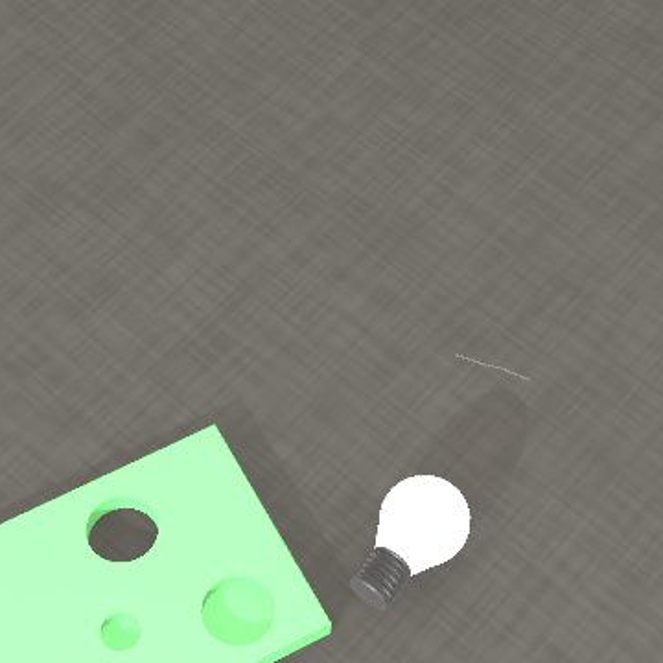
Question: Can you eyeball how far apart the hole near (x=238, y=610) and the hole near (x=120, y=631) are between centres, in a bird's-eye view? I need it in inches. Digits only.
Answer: 1.4

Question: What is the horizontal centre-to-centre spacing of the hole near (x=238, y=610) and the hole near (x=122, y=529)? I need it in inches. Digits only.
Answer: 1.8

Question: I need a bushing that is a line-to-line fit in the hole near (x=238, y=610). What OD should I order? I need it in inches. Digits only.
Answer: 0.9

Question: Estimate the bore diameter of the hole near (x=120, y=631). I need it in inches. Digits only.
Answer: 0.5

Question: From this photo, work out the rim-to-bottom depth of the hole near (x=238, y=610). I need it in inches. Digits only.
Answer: 0.2

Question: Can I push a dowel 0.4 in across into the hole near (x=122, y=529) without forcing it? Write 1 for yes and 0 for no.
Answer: 1

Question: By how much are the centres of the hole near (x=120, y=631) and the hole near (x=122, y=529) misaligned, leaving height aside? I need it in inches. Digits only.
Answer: 1.3

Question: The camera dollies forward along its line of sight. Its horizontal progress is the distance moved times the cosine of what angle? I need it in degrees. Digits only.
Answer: 58

